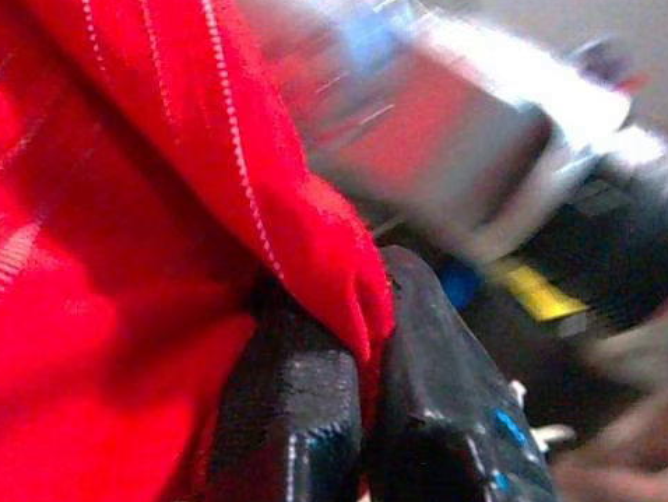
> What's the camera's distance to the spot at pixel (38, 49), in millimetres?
Approximately 69 mm.
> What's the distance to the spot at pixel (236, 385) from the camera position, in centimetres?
That's 6.3 cm.
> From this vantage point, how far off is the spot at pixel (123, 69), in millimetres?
Maybe 64 mm.
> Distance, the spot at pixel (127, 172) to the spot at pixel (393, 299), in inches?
approx 1.5 in
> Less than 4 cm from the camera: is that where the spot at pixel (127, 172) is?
no
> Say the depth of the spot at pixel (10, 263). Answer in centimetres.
6.7 cm, roughly.
